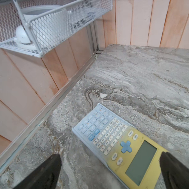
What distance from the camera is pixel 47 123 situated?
26.0 cm

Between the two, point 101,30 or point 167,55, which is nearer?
point 167,55

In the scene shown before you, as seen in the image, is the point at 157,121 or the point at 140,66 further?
the point at 140,66

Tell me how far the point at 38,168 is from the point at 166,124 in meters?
0.21

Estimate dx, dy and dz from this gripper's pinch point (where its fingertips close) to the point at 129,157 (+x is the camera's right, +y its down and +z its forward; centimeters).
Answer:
(4.1, 4.1, 6.5)

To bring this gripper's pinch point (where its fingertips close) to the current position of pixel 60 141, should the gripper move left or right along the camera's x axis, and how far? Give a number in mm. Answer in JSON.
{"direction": "left", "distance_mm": 79}

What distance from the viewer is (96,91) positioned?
0.976ft

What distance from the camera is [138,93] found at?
26.1cm

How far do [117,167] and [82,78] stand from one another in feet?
0.84

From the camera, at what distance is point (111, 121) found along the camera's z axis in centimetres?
20.5

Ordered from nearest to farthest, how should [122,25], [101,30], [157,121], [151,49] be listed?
1. [157,121]
2. [151,49]
3. [122,25]
4. [101,30]

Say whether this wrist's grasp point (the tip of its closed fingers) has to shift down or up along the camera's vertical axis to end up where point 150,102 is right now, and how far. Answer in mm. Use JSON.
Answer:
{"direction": "up", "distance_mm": 35}

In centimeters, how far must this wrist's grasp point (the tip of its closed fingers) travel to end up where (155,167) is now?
10.2

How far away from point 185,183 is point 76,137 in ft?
0.62

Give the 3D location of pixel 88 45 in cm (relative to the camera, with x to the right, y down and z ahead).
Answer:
(-2.5, -20.7, 49.3)

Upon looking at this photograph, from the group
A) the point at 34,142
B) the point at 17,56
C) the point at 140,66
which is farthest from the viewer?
the point at 140,66

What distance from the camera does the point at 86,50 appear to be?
1.606 ft

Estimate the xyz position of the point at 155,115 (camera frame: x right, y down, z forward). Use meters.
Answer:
(0.132, 0.042, 0.211)

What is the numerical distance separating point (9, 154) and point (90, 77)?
27.1 cm

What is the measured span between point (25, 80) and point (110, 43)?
1.192ft

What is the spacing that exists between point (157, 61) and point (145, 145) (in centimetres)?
28.5

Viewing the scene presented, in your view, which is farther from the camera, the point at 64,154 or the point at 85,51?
the point at 85,51

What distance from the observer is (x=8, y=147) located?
0.30m

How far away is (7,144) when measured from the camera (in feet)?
0.98

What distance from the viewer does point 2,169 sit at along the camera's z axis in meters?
0.21

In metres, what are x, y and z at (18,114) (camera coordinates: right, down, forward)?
(-0.192, 0.049, 0.307)

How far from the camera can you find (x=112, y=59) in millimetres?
392
